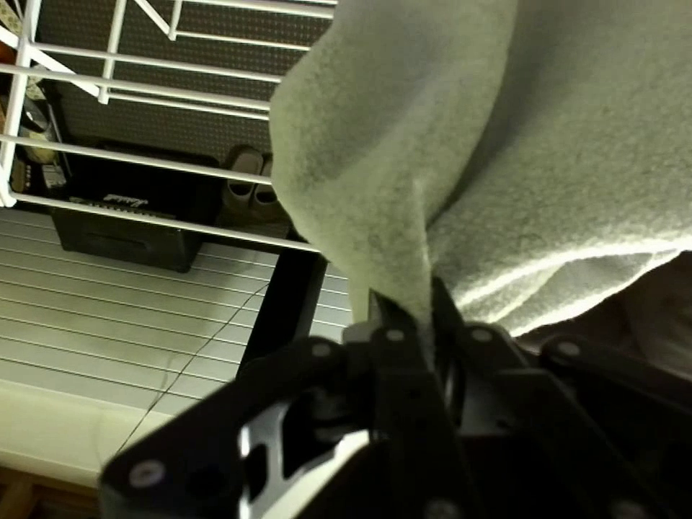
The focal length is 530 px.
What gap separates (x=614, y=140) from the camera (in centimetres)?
15.3

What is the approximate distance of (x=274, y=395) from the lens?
0.103m

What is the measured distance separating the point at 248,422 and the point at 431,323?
71 mm

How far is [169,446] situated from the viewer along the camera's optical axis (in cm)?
8.8

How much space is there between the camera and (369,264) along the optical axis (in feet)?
0.488

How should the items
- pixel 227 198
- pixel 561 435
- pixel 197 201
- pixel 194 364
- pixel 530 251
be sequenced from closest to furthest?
1. pixel 561 435
2. pixel 530 251
3. pixel 194 364
4. pixel 197 201
5. pixel 227 198

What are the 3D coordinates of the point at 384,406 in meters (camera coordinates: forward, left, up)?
(0.095, -0.007, -0.026)

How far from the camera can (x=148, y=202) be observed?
1.734 metres

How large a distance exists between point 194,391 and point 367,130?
152.9cm

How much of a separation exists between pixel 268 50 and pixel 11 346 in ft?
4.034

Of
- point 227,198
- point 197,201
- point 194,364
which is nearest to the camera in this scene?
point 194,364

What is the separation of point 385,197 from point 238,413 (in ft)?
0.244

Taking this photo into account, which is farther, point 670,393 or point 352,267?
point 352,267

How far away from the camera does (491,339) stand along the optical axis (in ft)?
0.423

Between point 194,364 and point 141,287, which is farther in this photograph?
point 141,287

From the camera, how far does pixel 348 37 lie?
0.152 m

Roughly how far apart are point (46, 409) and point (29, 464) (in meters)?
0.155

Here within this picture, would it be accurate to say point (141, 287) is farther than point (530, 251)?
Yes

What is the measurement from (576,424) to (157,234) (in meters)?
1.731

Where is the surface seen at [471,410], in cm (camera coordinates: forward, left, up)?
(12.5, -2.9, -3.5)

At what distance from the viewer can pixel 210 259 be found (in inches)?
74.87

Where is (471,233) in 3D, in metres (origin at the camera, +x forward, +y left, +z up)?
(0.152, -0.035, 0.007)

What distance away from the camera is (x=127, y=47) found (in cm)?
164.9
